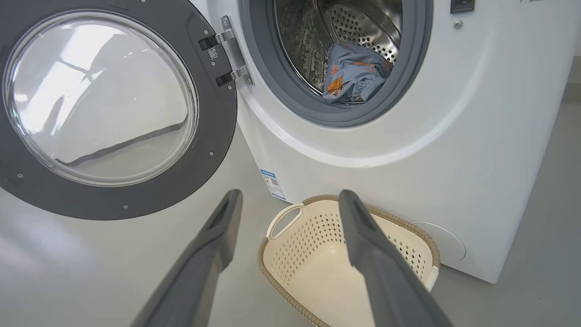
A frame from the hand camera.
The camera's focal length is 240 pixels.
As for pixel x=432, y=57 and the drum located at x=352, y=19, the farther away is the drum located at x=352, y=19.
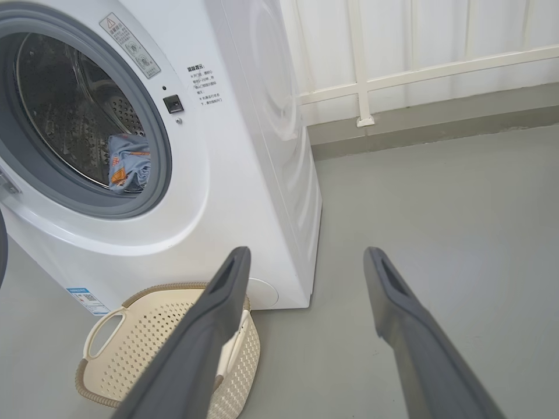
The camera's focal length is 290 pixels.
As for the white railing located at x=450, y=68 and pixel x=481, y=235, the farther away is the white railing located at x=450, y=68.
